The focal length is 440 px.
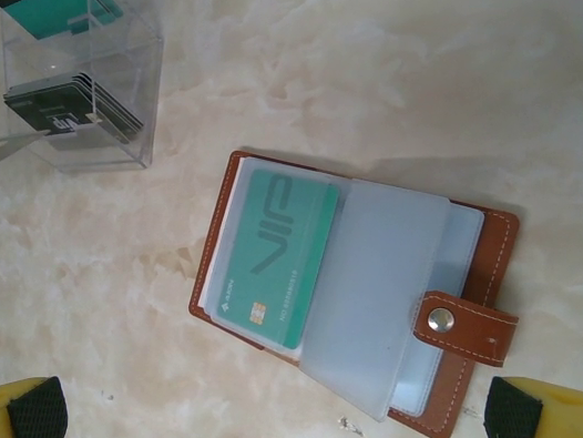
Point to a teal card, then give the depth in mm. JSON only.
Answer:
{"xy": [279, 257], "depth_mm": 229}

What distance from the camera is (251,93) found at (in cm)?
26.8

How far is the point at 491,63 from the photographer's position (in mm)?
203

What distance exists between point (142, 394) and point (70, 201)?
0.166 metres

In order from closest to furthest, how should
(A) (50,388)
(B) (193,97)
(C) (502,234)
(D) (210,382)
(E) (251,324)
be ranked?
(A) (50,388)
(C) (502,234)
(E) (251,324)
(D) (210,382)
(B) (193,97)

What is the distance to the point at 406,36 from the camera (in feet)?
0.735

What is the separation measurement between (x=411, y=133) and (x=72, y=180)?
0.271 m

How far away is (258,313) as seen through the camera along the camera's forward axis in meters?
0.232

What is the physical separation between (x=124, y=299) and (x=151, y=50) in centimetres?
18.1

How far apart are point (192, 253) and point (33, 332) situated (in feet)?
0.607

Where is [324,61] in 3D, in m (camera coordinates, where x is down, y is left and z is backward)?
(-0.087, -0.018, -0.245)

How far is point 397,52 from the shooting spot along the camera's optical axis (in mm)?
225

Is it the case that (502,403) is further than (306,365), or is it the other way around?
(306,365)

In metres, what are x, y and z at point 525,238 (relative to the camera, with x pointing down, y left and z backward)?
(0.009, -0.099, -0.187)

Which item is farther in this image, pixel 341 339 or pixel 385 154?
pixel 385 154

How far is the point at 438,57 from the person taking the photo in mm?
215

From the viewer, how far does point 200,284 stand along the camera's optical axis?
0.261 metres

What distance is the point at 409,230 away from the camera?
0.191 metres

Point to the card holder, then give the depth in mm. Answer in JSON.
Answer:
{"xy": [362, 296], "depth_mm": 201}
